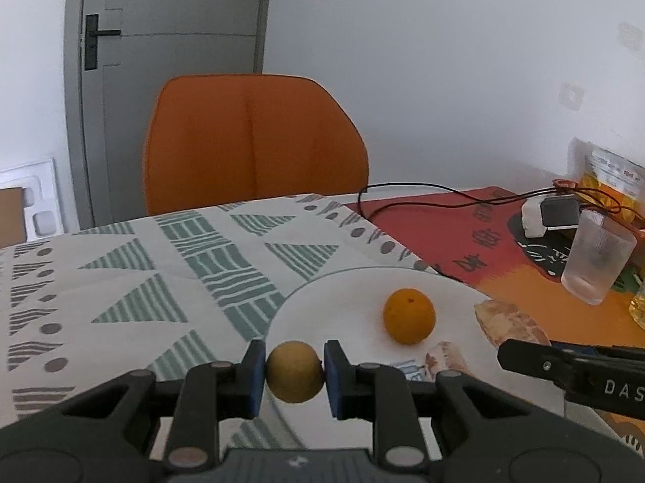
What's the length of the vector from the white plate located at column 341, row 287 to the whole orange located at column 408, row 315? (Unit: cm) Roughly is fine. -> The distance of the white plate located at column 341, row 287 from the whole orange located at column 408, row 315 is about 6 centimeters.
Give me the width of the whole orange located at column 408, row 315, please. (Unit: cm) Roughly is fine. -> The physical width of the whole orange located at column 408, row 315 comes out to 4 centimeters.
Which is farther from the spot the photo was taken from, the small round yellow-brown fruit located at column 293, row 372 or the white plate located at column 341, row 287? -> Ranking the small round yellow-brown fruit located at column 293, row 372 and the white plate located at column 341, row 287 by depth, the farther comes out as the white plate.
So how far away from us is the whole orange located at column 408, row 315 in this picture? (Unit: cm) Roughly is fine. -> The whole orange located at column 408, row 315 lies at roughly 26 centimeters from the camera.
